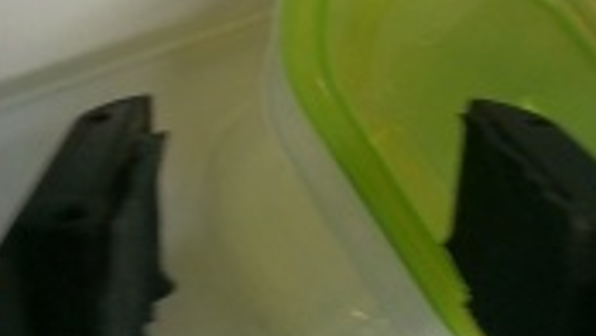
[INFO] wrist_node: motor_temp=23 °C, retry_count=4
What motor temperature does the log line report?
The log line reports a motor temperature of 23 °C.
Depth reading at the surface at <251, 265> in cm? Use a full sentence.
The distance from the camera to the surface at <251, 265> comes out to 16.5 cm.
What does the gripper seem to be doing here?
It seems to be reaching toward a plastic container, perhaps to grasp it by its edge.
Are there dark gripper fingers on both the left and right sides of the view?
Yes, there is a dark gripper finger on each side.
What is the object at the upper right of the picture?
It looks like a clear plastic container with a green lid.
